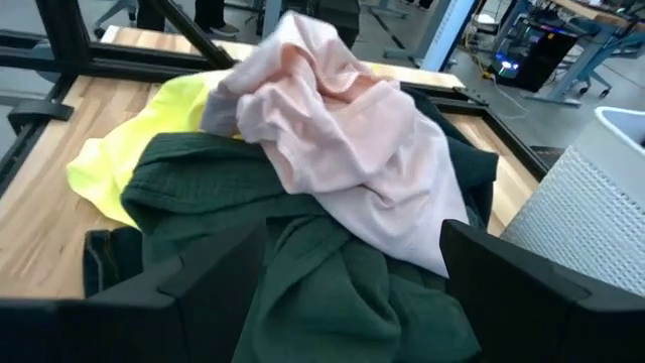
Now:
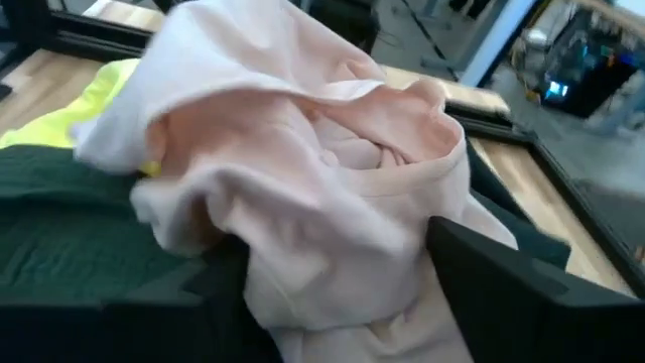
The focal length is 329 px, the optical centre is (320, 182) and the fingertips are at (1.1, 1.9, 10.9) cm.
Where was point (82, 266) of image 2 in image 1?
[230, 187]
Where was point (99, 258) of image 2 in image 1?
[238, 182]
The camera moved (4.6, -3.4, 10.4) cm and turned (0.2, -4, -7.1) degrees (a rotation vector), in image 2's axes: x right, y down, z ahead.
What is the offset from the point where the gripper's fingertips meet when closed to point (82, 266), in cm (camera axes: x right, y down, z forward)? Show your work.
Match in image 1: (230, 187)
Lens distortion: small
Without the rotation = (230, 187) rotated by (-0.2, 4, 7.1) degrees = (254, 178)
Disparity in x = 254 - 82 = 172 px
Pixels from centre = 254 - 320 = -66 px
Depth = (focal length * move right - pixels from centre * move ahead) / disparity = (329 * 4.6 - (-66) * 10.4) / 172 = (1513.4 - (-686.4)) / 172 = 2199.8 / 172 = 12.8 cm
Right of the camera = (x - centre x) * depth / focal length = (82 - 320) * 12.8 / 329 = -9.3 cm
Down from the camera = (y - centre y) * depth / focal length = (266 - 182) * 12.8 / 329 = 3.3 cm
From the fingertips = (right, down, depth) - fingertips = (-9.3, 3.3, 12.8) - (1.1, 1.9, 10.9) = (-10.4, 1.4, 1.9) cm
Between the fingers? no
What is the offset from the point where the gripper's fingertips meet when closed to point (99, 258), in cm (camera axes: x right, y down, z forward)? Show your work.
Match in image 1: (238, 182)
Lens distortion: small
Without the rotation = (238, 182) rotated by (-0.2, 4, 7.1) degrees = (263, 175)
Disparity in x = 263 - 99 = 164 px
Pixels from centre = 263 - 320 = -57 px
Depth = (focal length * move right - pixels from centre * move ahead) / disparity = (329 * 4.6 - (-57) * 10.4) / 164 = (1513.4 - (-592.8)) / 164 = 2106.2 / 164 = 12.8 cm
Right of the camera = (x - centre x) * depth / focal length = (99 - 320) * 12.8 / 329 = -8.6 cm
Down from the camera = (y - centre y) * depth / focal length = (258 - 182) * 12.8 / 329 = 3.0 cm
From the fingertips = (right, down, depth) - fingertips = (-8.6, 3.0, 12.8) - (1.1, 1.9, 10.9) = (-9.7, 1.1, 1.9) cm
Between the fingers? no
